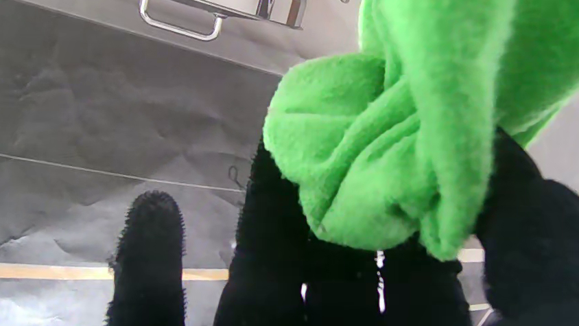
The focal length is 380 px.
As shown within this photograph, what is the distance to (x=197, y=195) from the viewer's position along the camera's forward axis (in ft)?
1.736

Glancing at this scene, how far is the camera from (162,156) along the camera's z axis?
496mm

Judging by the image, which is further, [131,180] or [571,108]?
[571,108]

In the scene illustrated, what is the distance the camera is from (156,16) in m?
0.436

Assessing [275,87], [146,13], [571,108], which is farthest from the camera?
[571,108]

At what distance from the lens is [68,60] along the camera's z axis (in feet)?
1.431

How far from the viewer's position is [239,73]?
475 mm

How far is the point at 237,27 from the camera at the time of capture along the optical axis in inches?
17.88

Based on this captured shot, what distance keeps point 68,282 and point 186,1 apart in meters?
0.388

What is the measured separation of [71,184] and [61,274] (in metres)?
0.127

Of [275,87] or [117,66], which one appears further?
[275,87]

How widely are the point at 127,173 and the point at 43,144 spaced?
0.093 meters

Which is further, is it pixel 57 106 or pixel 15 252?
pixel 15 252

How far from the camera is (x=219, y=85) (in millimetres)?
476

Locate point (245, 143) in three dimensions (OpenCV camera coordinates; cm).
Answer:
(-5.7, -2.7, 51.6)

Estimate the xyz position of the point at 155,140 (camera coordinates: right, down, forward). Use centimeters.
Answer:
(-16.4, -2.9, 48.6)

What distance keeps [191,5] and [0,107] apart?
233mm

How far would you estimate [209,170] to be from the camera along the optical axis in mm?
519

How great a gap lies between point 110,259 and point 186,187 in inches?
5.40

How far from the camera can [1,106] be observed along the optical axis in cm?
43.9

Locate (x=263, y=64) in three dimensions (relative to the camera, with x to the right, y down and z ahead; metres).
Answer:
(-0.031, -0.126, 0.477)

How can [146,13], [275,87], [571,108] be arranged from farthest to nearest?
[571,108] → [275,87] → [146,13]

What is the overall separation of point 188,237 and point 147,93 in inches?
8.15
